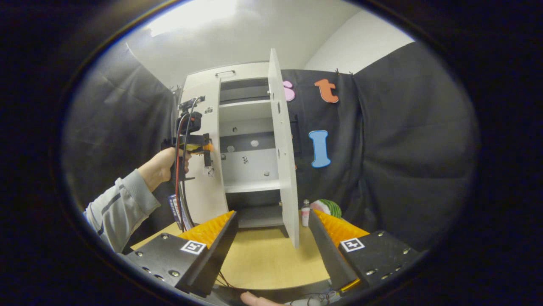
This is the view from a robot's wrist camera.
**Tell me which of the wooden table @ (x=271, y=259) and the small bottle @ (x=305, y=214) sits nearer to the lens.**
The wooden table.

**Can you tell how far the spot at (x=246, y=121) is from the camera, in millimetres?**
912 mm.

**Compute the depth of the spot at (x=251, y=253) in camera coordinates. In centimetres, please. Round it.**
47 cm.

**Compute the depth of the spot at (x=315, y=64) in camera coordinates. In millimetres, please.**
1603 mm.

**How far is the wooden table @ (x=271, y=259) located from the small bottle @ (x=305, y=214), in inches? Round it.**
16 in.

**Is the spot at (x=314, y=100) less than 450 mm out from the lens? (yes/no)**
No.

